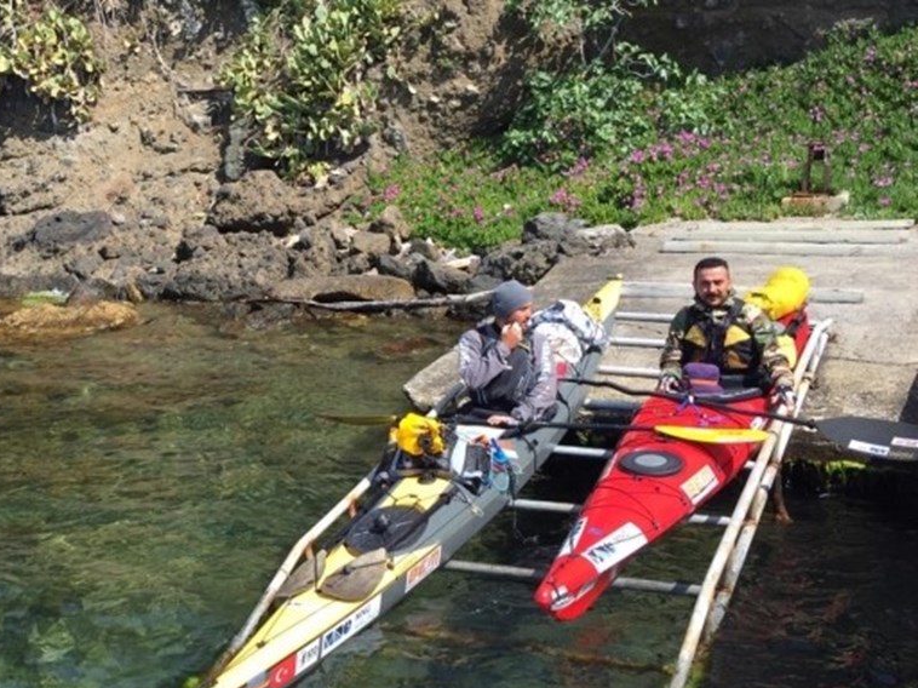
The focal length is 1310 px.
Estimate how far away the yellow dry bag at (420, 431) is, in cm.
853.9
